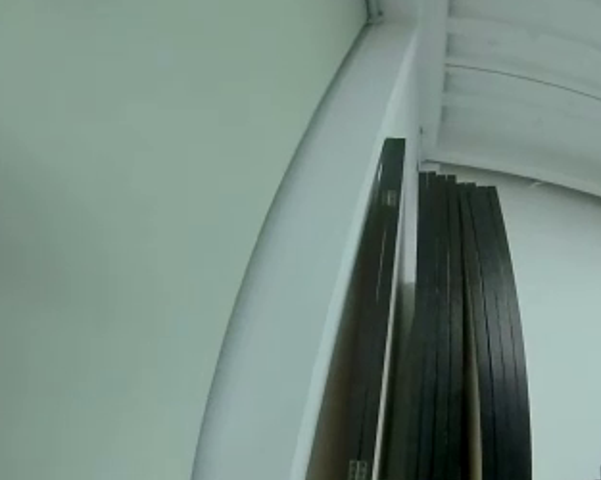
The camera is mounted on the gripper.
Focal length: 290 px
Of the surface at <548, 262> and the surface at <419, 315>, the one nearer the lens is the surface at <419, 315>.
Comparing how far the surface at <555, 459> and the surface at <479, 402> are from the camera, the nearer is the surface at <479, 402>.
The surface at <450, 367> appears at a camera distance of 58.7 centimetres.
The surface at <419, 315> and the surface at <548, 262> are 146.0 centimetres apart.
